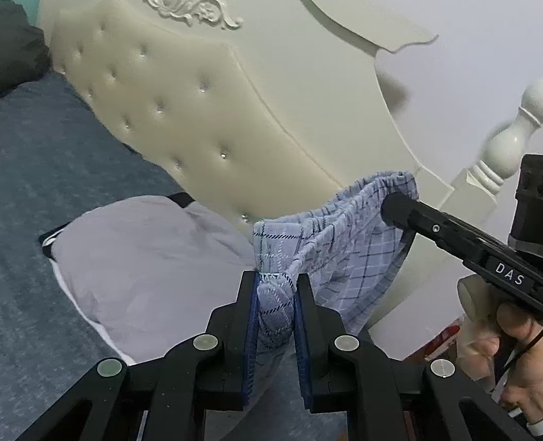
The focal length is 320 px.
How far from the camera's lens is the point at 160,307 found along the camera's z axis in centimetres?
37.1

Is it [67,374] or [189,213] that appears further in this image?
[189,213]

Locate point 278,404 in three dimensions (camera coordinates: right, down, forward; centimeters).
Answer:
(1.1, 28.5, 42.8)

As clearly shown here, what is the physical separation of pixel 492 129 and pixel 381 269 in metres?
0.428

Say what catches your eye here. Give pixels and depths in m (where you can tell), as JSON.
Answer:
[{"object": "plaid shorts", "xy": [354, 253]}, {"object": "cream tufted headboard", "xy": [190, 109], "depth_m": 0.593}, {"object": "pale lilac garment", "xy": [149, 257], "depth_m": 0.409}]

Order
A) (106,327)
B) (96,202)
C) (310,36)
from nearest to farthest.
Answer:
(106,327)
(310,36)
(96,202)

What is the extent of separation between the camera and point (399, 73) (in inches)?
18.84

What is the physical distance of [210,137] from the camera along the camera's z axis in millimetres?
599

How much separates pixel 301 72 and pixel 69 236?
44.9 centimetres

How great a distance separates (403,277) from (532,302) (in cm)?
41.8

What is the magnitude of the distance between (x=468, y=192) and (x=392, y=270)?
1.000ft

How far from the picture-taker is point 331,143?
50.9 cm

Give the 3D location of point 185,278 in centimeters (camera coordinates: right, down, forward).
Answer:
(-11.5, 7.9, 40.8)

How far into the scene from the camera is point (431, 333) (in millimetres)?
666

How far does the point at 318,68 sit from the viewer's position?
45.9 cm

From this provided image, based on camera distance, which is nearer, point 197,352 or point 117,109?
point 197,352

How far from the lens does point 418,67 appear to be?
45.7 centimetres

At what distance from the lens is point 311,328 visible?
0.087 meters
